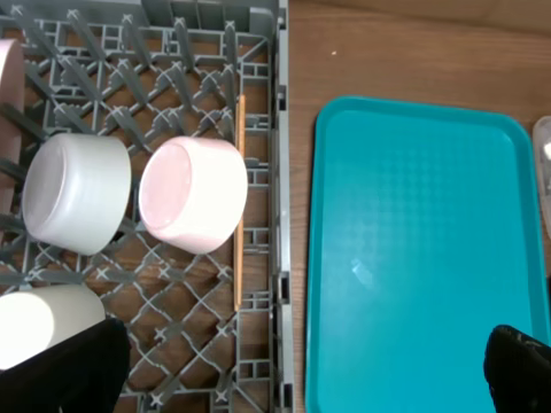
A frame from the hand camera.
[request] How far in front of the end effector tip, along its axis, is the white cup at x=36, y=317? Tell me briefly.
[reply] Approx. 148 mm.
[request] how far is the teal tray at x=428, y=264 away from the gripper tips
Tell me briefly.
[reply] Close to 401 mm.
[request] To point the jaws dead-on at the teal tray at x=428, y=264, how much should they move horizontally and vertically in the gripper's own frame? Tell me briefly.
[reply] It's 150 mm to the right and 196 mm down.
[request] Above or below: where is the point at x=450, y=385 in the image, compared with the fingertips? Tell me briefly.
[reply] The point at x=450, y=385 appears below the fingertips in the image.
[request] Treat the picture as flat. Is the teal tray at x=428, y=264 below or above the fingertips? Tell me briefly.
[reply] The teal tray at x=428, y=264 appears above the fingertips in the picture.
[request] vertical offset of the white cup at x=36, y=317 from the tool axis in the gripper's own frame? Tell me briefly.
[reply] The gripper should go 130 mm down.
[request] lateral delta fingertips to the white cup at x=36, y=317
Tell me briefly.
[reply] For the white cup at x=36, y=317: 211 mm to the left.
